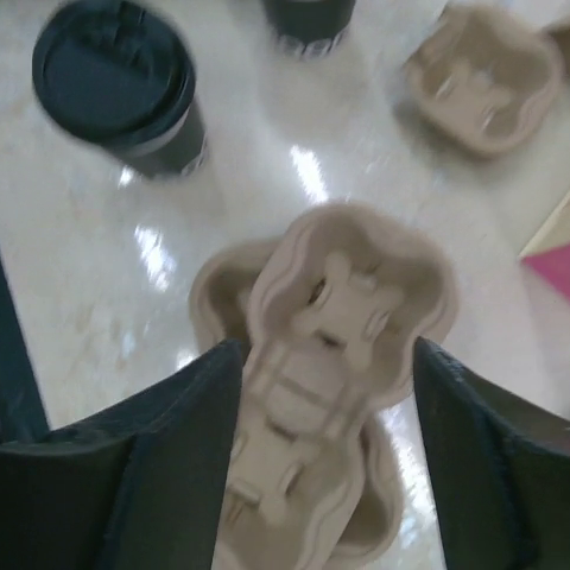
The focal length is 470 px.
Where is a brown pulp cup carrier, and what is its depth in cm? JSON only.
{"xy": [483, 77], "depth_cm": 38.4}
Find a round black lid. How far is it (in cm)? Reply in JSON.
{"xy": [112, 68], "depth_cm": 25.1}
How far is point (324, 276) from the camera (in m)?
0.296
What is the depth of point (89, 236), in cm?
35.9
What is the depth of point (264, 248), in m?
0.305
